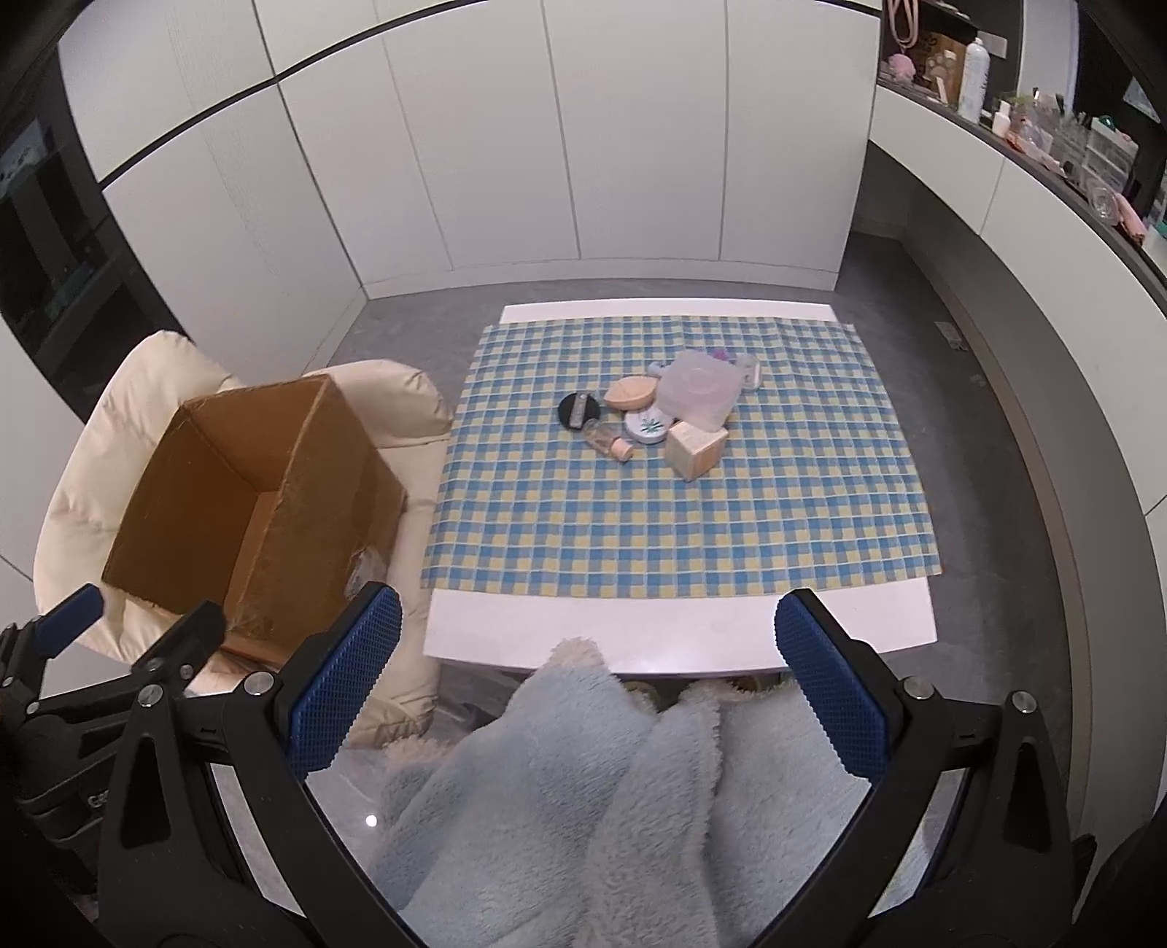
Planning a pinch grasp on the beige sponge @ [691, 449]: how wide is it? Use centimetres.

6.1 cm

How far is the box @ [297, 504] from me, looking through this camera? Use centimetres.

33.9 cm

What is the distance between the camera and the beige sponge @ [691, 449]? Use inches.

17.6 in

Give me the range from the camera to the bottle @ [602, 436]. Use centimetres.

51.7 cm

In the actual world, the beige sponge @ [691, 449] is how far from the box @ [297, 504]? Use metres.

0.379 m

